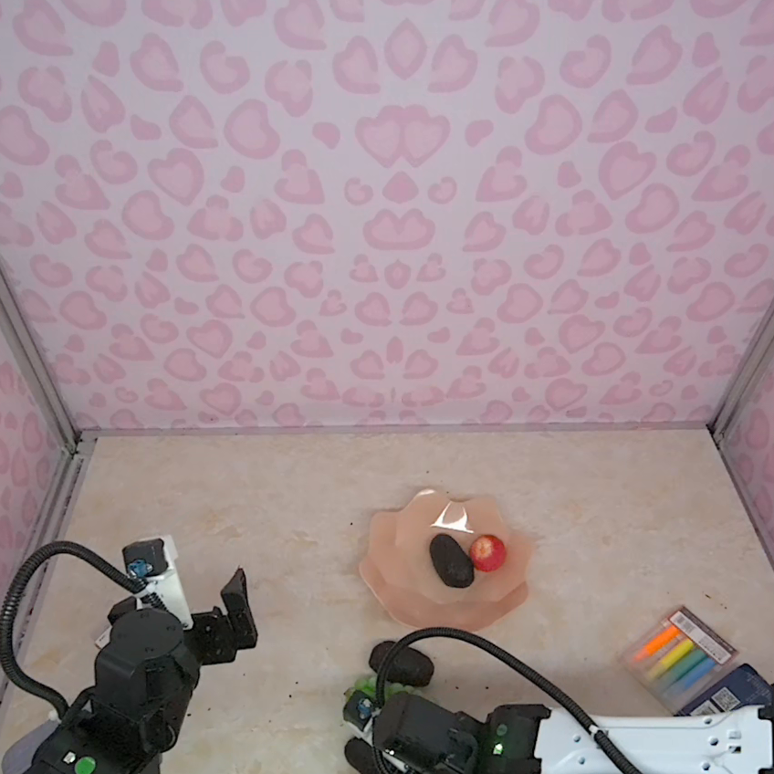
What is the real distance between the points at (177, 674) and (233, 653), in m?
0.116
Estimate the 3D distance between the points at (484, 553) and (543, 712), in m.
0.414
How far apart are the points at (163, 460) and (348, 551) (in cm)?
38.1
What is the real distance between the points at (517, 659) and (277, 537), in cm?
55.2
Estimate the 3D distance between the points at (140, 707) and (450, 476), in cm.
73.9
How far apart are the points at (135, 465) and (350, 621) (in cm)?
48.9
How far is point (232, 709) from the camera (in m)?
0.909
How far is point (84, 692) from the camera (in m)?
0.554
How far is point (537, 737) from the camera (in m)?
0.575
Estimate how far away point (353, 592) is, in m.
1.025
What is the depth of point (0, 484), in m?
1.072
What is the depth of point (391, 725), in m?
0.636
